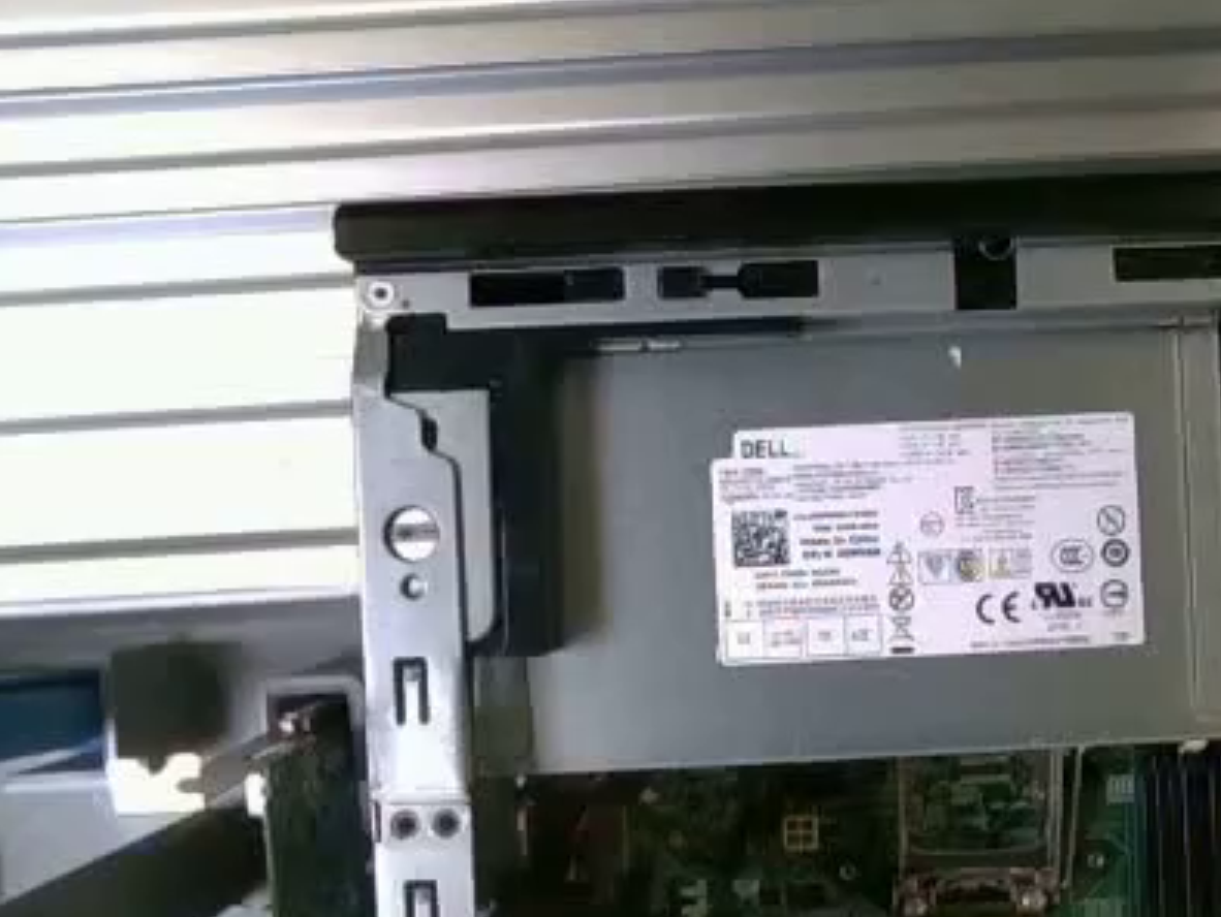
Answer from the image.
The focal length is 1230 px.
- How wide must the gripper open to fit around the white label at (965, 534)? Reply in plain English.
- 42 millimeters
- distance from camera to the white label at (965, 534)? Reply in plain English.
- Its depth is about 223 millimeters.
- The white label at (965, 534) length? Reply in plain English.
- Roughly 77 millimeters at its longest.
